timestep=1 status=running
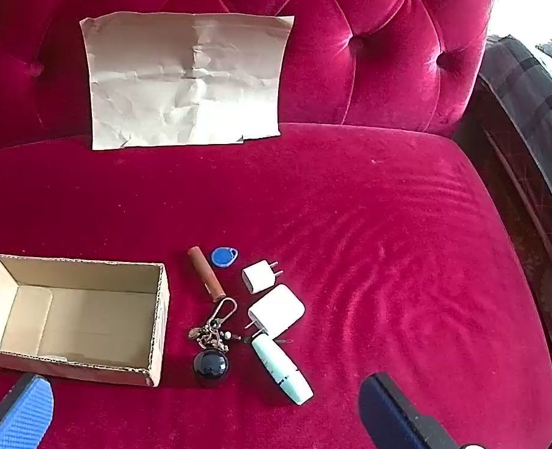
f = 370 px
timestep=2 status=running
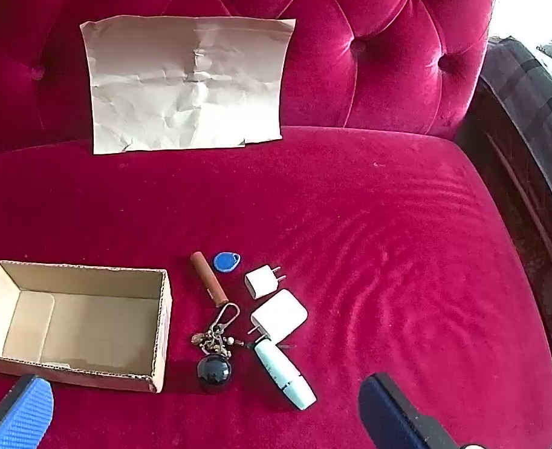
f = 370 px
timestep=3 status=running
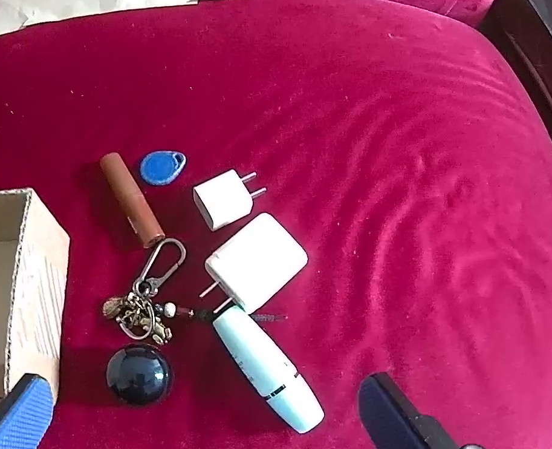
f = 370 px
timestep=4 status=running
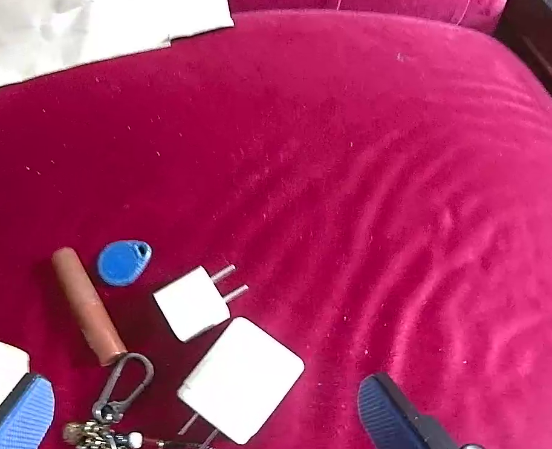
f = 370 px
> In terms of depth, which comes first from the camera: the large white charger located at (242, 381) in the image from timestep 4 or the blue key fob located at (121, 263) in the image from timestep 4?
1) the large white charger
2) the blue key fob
1)
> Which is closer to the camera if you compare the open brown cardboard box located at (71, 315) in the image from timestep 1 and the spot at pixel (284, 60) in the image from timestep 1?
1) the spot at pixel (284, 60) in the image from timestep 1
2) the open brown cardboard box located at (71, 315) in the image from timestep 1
2)
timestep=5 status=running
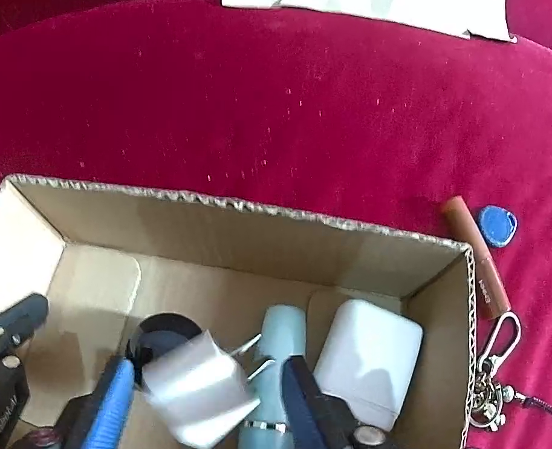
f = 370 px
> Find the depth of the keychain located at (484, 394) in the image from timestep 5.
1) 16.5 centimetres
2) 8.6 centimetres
1)
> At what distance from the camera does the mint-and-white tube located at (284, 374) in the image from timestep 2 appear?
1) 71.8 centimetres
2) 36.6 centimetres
2)
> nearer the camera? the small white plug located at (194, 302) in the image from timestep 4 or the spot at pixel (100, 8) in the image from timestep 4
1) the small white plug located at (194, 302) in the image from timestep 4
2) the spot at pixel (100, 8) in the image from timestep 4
1)
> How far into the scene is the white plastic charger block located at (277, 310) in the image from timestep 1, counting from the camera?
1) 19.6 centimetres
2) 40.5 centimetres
2)
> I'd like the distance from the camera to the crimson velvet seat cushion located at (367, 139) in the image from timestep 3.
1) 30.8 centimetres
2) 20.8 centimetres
1)
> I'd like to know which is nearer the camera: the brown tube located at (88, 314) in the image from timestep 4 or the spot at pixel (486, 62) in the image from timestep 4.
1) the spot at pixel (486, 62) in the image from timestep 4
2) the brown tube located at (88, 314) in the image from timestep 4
2)
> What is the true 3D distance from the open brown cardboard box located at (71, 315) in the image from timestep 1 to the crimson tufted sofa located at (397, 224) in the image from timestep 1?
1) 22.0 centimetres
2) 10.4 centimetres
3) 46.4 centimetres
3)
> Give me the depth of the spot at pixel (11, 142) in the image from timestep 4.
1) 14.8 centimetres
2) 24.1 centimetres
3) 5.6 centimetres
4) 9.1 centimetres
2)
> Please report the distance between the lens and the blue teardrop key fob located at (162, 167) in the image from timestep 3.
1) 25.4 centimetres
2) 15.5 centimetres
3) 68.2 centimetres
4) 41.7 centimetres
1)
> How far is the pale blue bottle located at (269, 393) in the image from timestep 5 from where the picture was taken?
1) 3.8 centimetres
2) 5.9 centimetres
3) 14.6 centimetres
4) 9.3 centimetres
3)
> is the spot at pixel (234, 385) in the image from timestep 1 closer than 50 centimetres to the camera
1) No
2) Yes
2)
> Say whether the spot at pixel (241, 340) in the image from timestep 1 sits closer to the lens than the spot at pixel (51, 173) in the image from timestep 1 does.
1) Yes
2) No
1)
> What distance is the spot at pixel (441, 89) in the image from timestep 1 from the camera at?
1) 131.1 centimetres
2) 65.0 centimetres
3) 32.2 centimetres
2)
